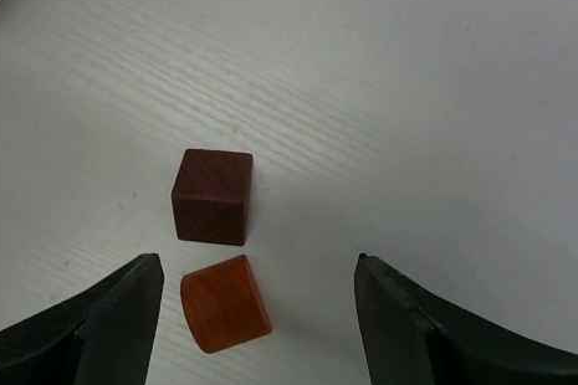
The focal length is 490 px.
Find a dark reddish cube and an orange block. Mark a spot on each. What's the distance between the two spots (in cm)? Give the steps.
Dark reddish cube: pixel (211, 196), depth ≈ 19.3 cm
Orange block: pixel (225, 302), depth ≈ 19.9 cm
Offset in the image plane ≈ 4.3 cm
Depth offset = 19.9 − 19.3 = 0.6 cm
Straight-line distance = √(offset in the image plane² + depth offset²) = √(4.3² + 0.6²) = 4.3 cm
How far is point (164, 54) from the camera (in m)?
0.214
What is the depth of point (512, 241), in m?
0.204
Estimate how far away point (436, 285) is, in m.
0.207
